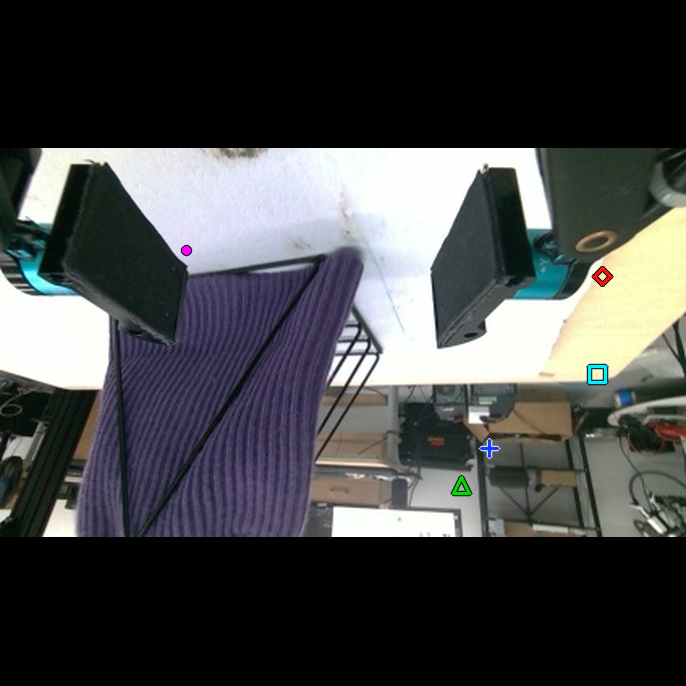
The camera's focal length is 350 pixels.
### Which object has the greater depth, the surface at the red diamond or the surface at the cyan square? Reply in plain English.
The more distant is the surface at the cyan square.

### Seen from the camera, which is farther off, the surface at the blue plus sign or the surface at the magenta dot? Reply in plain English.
The surface at the blue plus sign is further away.

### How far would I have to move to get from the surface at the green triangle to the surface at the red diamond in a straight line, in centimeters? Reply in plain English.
My estimate is 302.0 cm.

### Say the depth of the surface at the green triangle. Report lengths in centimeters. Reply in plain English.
About 289.8 cm.

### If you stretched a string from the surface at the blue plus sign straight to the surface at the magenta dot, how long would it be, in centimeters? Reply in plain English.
Somewhere around 318.4 cm.

